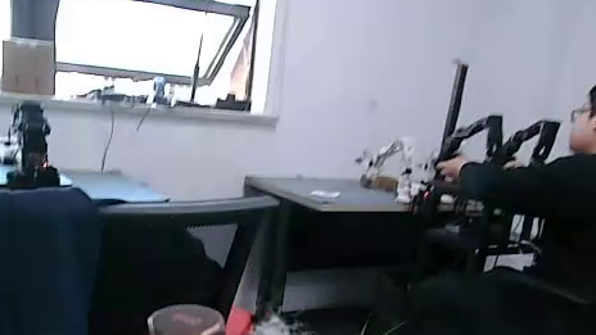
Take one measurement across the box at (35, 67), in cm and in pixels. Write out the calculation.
Physical span ≈ 16.2 cm
Edges: (3, 66), (54, 68)
Span in the image = √((54 - 3)² + (68 - 66)²) = 51 px
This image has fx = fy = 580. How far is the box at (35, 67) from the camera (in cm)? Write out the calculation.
Depth = focal length × physical span / span in the image = 580 × 16.2 / 51 = 184.2 cm
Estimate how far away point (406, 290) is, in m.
2.108
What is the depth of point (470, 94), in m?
2.685
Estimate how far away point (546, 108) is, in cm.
252.4
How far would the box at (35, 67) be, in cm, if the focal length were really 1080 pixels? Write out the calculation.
Depth = focal length × physical span / span in the image = 1080 × 16.2 / 51 = 343.1 cm
